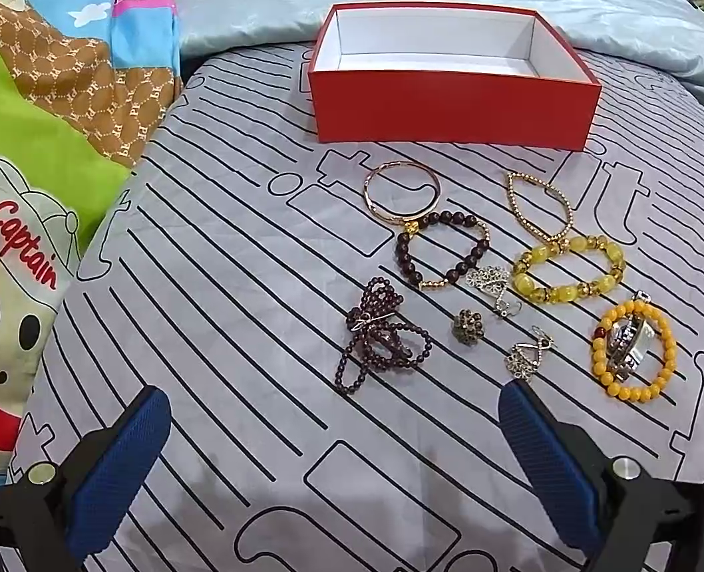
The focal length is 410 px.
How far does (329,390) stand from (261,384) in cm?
3.6

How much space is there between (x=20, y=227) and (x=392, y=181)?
0.280 metres

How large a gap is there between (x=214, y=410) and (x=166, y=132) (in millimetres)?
284

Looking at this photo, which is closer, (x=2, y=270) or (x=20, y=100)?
(x=2, y=270)

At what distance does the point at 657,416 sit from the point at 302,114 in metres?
0.361

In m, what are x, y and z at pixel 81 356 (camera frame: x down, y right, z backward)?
(0.048, -0.174, -0.221)

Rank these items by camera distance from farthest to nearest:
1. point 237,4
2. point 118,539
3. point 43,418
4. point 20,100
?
point 237,4 > point 20,100 > point 43,418 > point 118,539

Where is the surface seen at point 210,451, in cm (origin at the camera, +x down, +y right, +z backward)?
(8.7, -7.2, -19.1)

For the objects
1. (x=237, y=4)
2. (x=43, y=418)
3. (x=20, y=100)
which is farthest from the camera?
(x=237, y=4)

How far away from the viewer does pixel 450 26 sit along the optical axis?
14.82 inches

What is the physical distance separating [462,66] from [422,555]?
43.0 cm

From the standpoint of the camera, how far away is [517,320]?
0.727 ft

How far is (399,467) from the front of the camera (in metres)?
0.182

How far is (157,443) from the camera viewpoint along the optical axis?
0.330 feet

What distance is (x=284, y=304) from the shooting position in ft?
0.780

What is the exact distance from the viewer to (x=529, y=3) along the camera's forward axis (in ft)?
1.400

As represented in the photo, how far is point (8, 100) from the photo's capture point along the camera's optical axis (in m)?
0.242

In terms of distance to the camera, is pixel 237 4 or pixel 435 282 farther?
pixel 237 4

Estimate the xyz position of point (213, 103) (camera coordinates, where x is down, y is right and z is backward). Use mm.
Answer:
(-188, -142, -376)

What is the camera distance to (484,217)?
26.4cm

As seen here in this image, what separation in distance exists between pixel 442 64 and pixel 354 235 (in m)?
0.261

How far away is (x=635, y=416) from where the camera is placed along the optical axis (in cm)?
18.0

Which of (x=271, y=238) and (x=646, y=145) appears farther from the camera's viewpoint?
(x=646, y=145)
